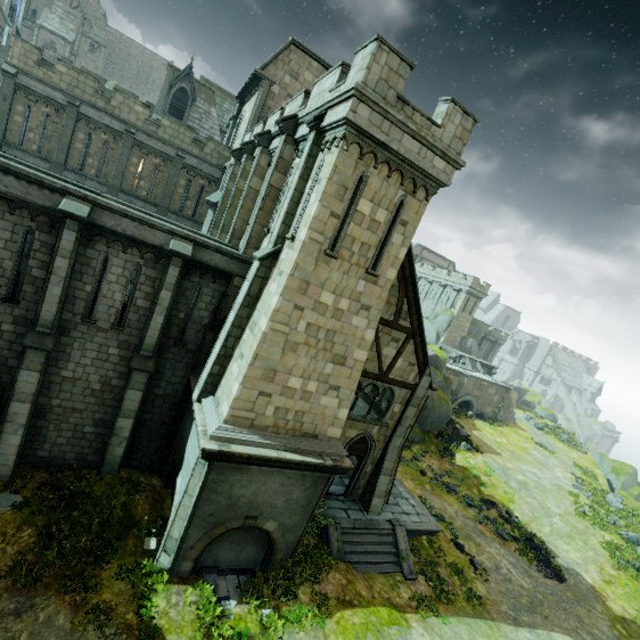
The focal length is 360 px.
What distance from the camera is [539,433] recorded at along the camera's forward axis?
5147 cm

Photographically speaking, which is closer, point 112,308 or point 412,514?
point 112,308

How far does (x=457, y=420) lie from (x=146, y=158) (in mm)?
37324

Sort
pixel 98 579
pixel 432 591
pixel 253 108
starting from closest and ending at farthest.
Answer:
pixel 98 579 → pixel 432 591 → pixel 253 108

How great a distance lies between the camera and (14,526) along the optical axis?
10.9 m

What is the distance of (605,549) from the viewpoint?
80.9ft

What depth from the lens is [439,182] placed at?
38.1 ft

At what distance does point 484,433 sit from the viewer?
39886 millimetres

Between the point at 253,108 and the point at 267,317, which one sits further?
the point at 253,108

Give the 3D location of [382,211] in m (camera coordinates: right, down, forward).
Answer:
(1.91, -3.31, 11.37)

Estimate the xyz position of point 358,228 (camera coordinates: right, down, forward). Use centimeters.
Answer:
(116, -276, 1124)

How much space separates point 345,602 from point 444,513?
12.1 meters

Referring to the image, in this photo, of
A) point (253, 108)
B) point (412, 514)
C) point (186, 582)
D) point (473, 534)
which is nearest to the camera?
point (186, 582)

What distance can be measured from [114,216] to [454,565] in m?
21.3

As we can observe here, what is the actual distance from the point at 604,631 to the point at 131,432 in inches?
966

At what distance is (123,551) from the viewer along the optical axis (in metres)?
11.3

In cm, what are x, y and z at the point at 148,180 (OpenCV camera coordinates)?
(-1198, -970, 2588)

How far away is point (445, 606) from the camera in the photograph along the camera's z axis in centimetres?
1505

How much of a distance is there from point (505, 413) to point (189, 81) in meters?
55.6

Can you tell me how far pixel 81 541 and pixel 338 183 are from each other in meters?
13.4

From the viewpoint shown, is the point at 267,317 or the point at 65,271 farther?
the point at 65,271

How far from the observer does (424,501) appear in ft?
73.5

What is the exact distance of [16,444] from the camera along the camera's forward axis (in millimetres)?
12212
